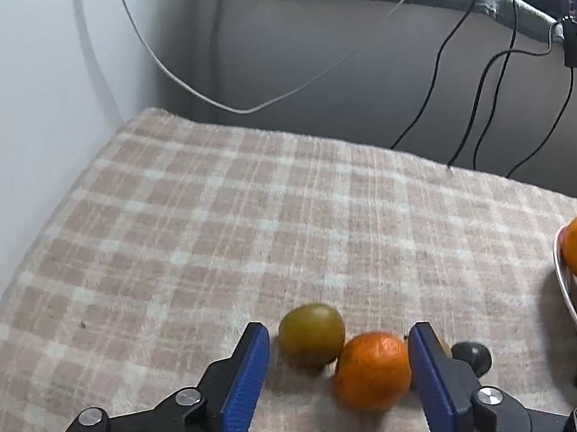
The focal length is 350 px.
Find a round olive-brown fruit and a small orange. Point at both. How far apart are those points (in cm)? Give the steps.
Round olive-brown fruit: pixel (313, 330), depth: about 15.3 cm
Small orange: pixel (372, 379), depth: about 13.9 cm
Offset across the image: about 3.2 cm
Depth offset = 15.3 - 13.9 = 1.4 cm
Total distance = sqrt(offset across the image^2 + depth offset^2) = sqrt(3.2^2 + 1.4^2) = 3.5 cm
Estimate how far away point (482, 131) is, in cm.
45.4
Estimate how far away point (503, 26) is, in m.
0.336
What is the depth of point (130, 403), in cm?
12.6
